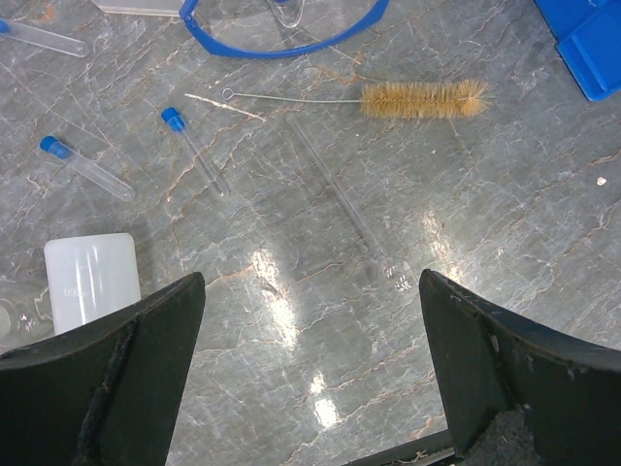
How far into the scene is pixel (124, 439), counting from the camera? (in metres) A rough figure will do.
0.09 metres
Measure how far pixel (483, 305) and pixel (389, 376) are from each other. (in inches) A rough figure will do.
9 inches
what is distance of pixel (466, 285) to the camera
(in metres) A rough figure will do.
0.31 metres
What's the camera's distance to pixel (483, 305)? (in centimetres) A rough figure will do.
11 centimetres
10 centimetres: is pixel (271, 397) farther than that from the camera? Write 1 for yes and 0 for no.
1
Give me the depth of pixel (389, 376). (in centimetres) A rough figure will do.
31 centimetres
